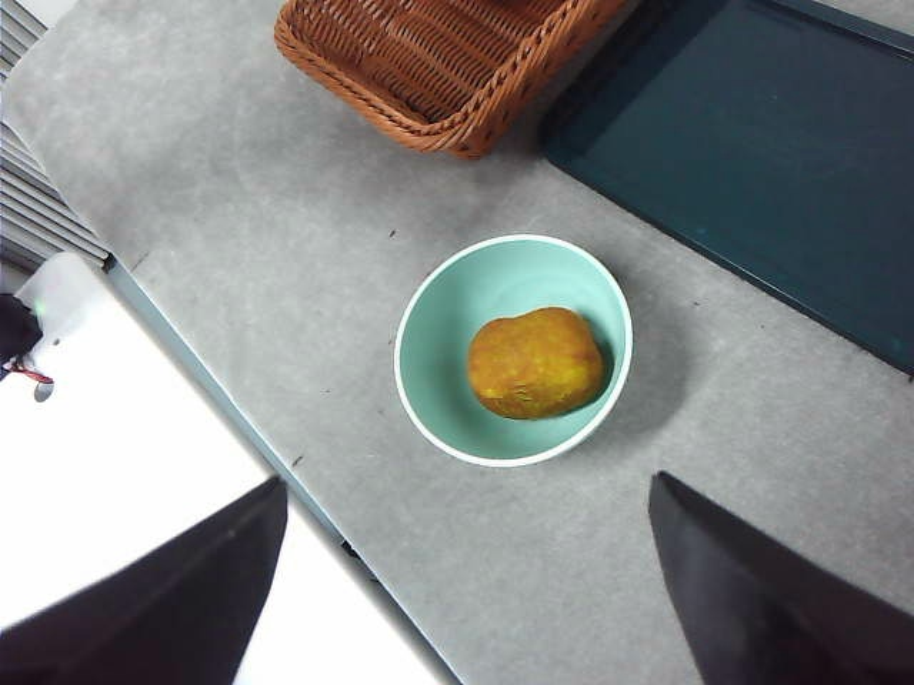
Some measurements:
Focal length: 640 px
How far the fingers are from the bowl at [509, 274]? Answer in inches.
approximately 9.7 in
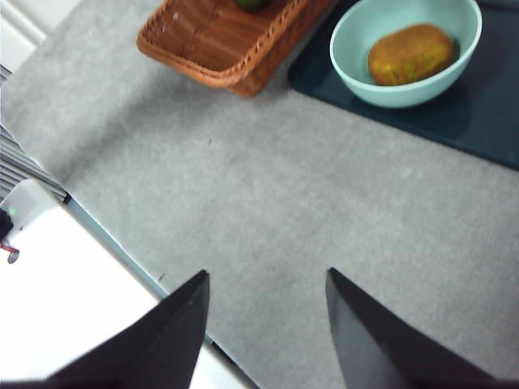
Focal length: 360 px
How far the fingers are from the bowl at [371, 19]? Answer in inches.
approximately 12.4 in
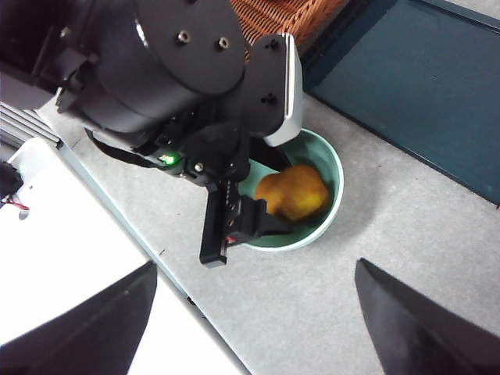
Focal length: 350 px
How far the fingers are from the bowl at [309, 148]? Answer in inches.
approximately 8.8 in
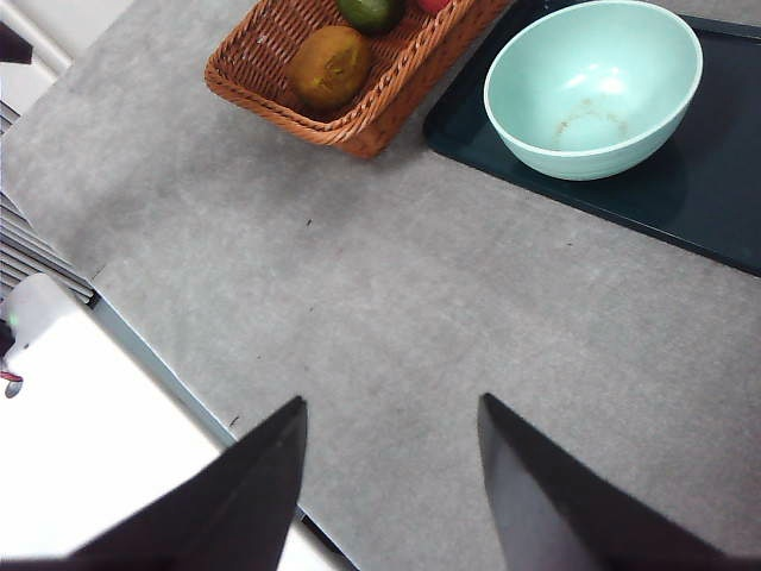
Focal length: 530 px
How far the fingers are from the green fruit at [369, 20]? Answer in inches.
approximately 16.0 in
